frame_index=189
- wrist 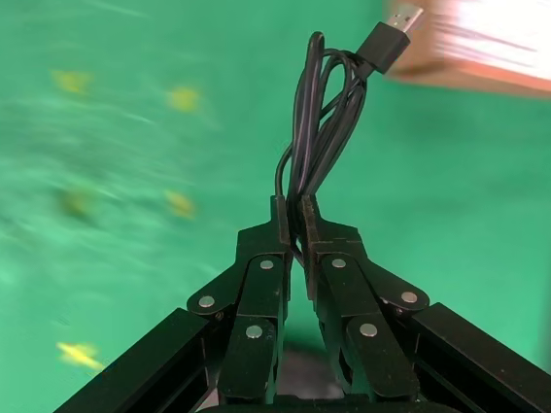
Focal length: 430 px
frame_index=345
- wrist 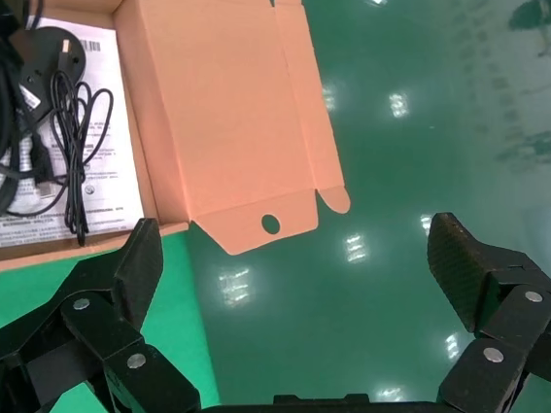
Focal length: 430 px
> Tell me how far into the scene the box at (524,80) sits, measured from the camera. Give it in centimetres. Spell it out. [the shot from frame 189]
thirty-one centimetres
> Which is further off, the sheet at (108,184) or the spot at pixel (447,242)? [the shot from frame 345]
the sheet at (108,184)
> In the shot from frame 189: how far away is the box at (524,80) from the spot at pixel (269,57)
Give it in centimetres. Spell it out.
twenty centimetres
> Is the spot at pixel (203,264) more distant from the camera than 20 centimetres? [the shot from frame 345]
yes
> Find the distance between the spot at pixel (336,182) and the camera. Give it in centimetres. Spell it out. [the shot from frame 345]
fifty-one centimetres
